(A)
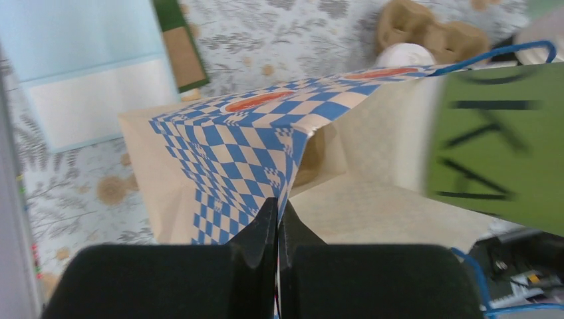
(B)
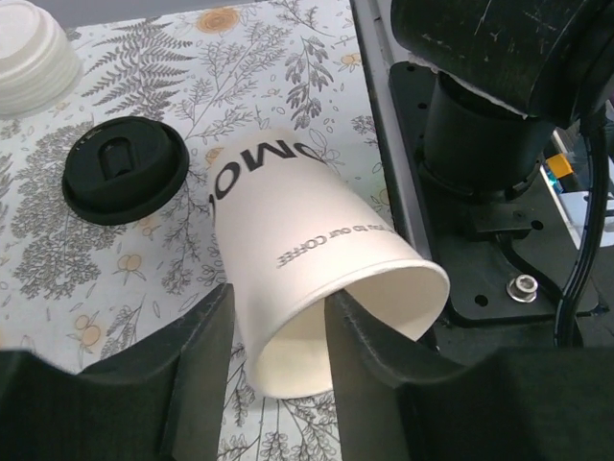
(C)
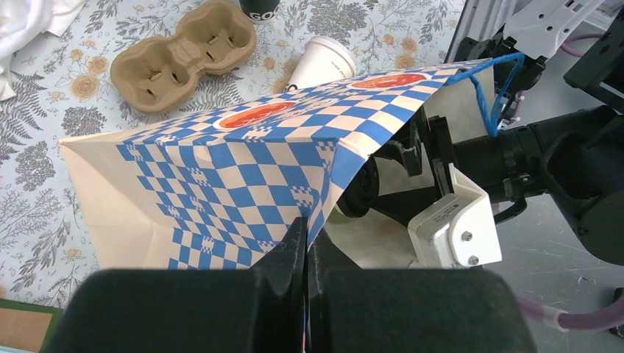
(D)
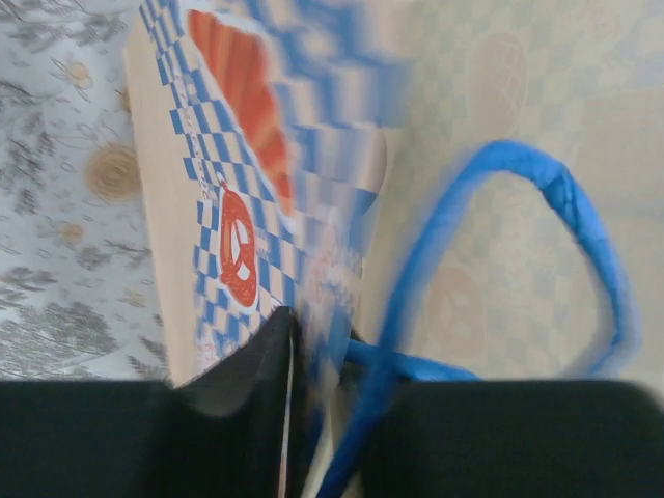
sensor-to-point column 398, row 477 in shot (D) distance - 4.3 cm.
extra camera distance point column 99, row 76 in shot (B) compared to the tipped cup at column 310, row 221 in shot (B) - 19.9 cm.
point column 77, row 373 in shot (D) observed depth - 32.6 cm.
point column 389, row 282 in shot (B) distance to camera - 17.8 cm.
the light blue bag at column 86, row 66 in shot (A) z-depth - 42.4 cm.
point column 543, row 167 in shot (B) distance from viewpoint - 26.6 cm.
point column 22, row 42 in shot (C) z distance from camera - 46.2 cm.
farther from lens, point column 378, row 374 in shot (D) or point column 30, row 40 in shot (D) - Point column 30, row 40 in shot (D).
